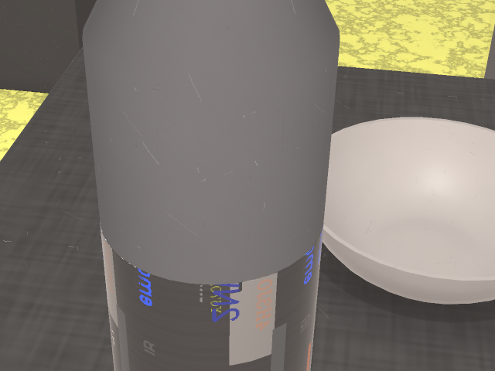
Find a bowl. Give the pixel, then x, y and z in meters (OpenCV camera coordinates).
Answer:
(414, 207), at (0.118, 0.015, 0.596)

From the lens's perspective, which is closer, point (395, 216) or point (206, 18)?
point (206, 18)

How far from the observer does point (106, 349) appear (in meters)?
0.48

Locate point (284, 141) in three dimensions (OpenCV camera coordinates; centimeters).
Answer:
(1.2, -1.4, 27.5)

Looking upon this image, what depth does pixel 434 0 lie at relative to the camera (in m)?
2.70

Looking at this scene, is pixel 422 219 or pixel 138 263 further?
pixel 422 219

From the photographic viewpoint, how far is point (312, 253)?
12.59 inches

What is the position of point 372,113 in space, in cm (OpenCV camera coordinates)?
(10.6, -6.1, 71.7)

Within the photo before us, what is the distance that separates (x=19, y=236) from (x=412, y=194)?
273 mm

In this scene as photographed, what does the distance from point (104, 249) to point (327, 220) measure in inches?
9.93

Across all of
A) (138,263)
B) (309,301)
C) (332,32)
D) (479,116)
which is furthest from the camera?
(479,116)

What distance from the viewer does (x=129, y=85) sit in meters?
0.26

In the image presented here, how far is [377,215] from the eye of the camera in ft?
1.93

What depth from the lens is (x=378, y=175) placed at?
60.0cm

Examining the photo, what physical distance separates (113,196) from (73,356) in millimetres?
211

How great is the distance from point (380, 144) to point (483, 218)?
8.7cm

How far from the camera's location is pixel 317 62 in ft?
0.88

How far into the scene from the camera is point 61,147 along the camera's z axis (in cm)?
66.2
